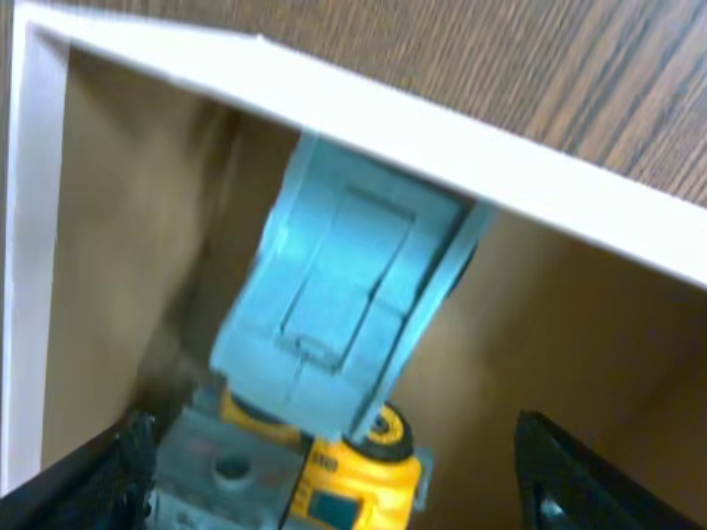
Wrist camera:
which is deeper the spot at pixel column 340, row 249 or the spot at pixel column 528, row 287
the spot at pixel column 528, row 287
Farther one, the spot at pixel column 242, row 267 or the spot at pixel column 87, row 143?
the spot at pixel column 242, row 267
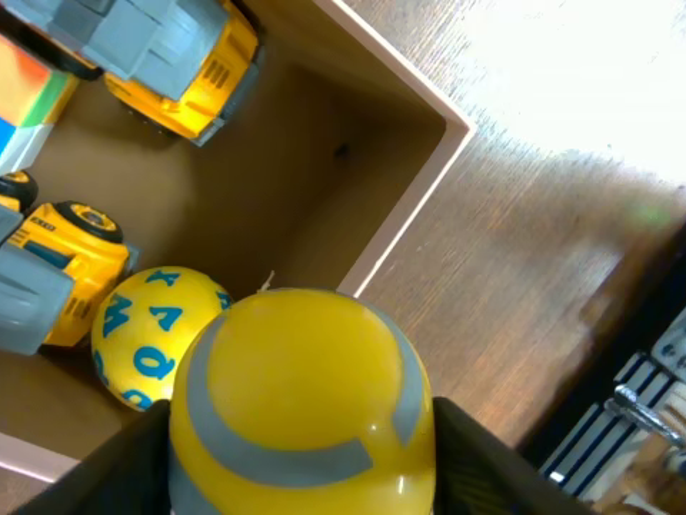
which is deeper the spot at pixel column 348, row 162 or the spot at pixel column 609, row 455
the spot at pixel column 609, row 455
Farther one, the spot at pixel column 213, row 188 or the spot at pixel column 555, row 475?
the spot at pixel column 555, row 475
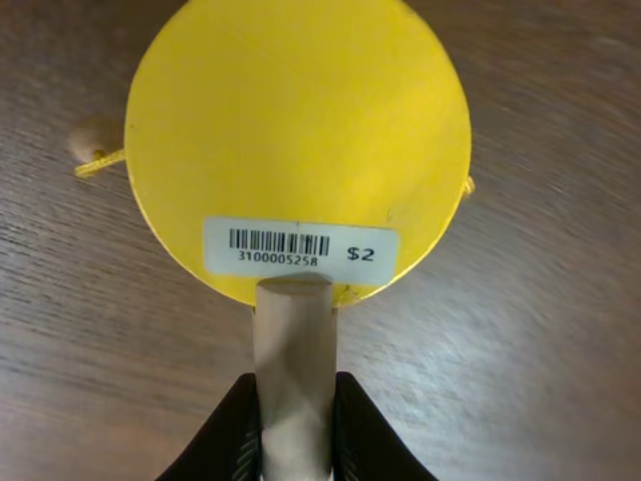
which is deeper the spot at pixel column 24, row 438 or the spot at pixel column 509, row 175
the spot at pixel column 24, row 438
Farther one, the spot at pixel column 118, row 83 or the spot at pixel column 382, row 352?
the spot at pixel column 382, row 352
